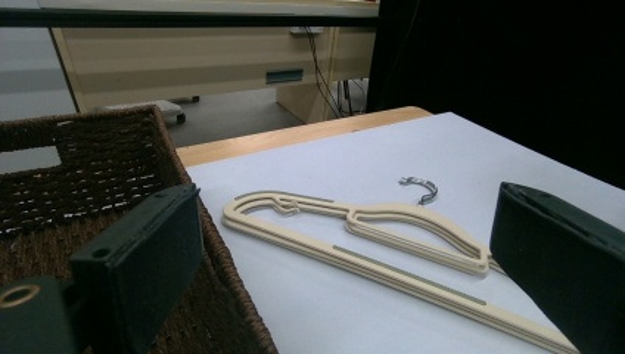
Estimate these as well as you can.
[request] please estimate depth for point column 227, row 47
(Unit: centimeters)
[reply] 142.0 cm
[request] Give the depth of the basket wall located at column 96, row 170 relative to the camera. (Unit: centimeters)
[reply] 33.1 cm
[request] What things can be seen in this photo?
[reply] A brown woven basket, a beige hanger, a curved silver hook, dark gripper fingers and some office furniture with cables behind.
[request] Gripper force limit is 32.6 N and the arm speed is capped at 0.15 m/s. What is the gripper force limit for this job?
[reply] 32.6 N
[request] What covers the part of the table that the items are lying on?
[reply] A plain white sheet
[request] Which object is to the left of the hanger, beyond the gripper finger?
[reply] A brown woven basket
